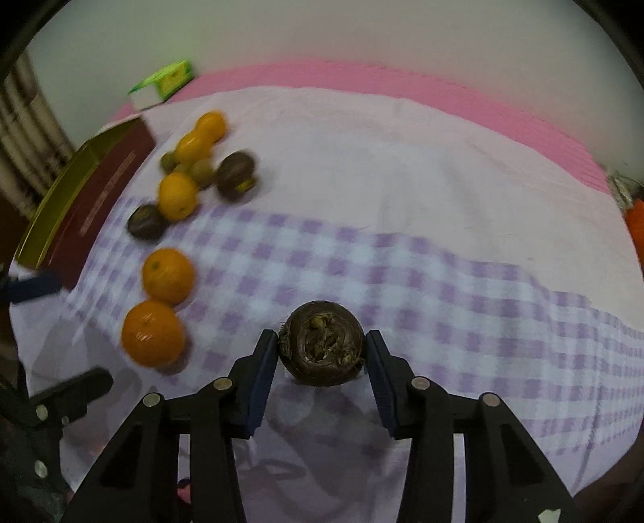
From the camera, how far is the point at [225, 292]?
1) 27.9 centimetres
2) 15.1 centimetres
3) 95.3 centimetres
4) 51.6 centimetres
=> 2
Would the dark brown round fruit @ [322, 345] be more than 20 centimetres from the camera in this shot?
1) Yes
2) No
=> 2
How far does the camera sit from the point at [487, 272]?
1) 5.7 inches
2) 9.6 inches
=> 1
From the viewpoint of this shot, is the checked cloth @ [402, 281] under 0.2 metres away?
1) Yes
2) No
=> 1
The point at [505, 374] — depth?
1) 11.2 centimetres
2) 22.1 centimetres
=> 1
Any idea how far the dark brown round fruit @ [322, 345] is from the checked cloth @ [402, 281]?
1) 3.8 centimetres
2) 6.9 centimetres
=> 2
